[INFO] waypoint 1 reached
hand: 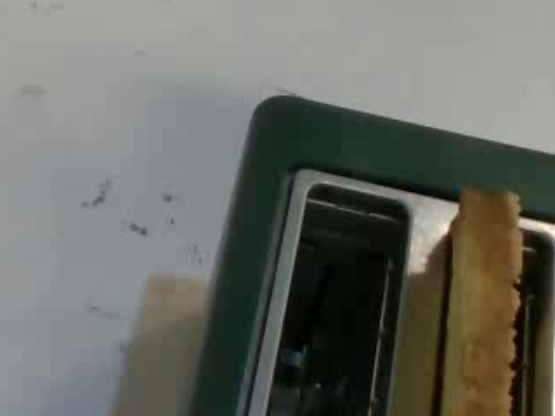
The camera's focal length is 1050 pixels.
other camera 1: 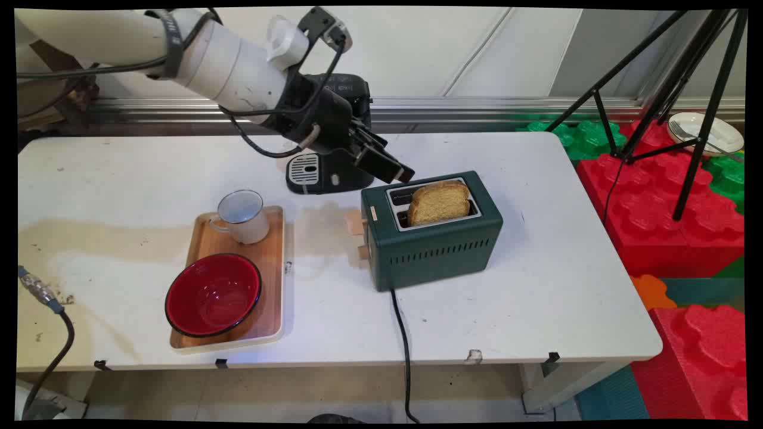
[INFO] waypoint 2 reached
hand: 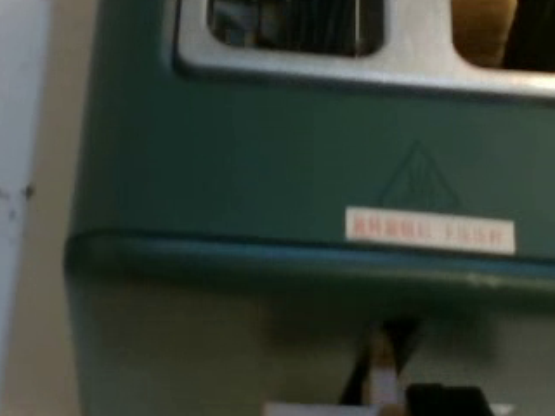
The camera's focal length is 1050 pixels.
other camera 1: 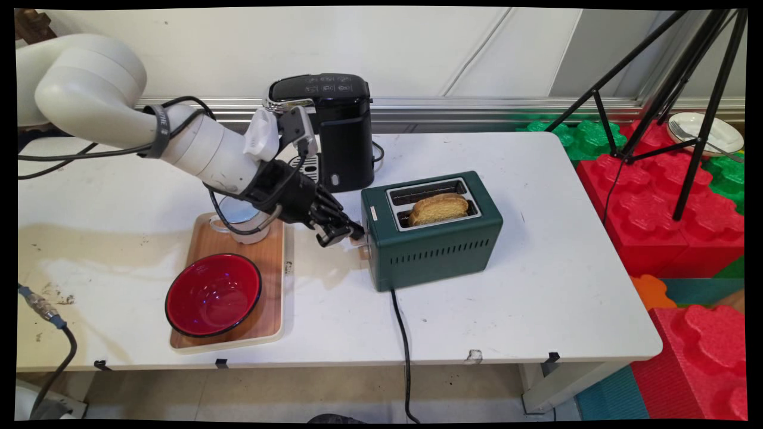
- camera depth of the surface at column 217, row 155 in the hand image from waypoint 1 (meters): 0.546
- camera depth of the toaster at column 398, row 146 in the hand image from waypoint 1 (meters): 0.353
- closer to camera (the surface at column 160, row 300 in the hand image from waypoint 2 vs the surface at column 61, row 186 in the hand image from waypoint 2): surface at column 160, row 300 in the hand image from waypoint 2
